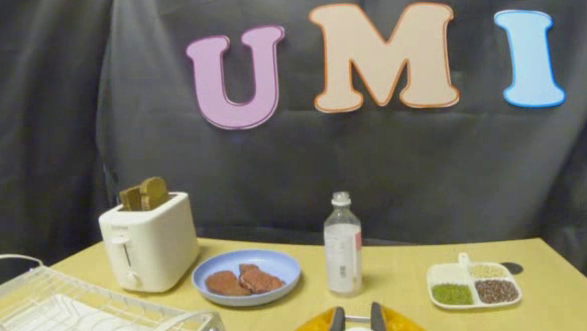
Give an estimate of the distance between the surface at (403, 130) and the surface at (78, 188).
Roughly 106.3 centimetres.
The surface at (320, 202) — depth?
Approximately 84.1 centimetres.
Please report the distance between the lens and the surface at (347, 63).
It's about 76.6 centimetres away.
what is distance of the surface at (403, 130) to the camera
Somewhere near 75.0 centimetres.
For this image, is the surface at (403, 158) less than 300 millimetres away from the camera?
No.
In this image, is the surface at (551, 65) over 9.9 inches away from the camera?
Yes.
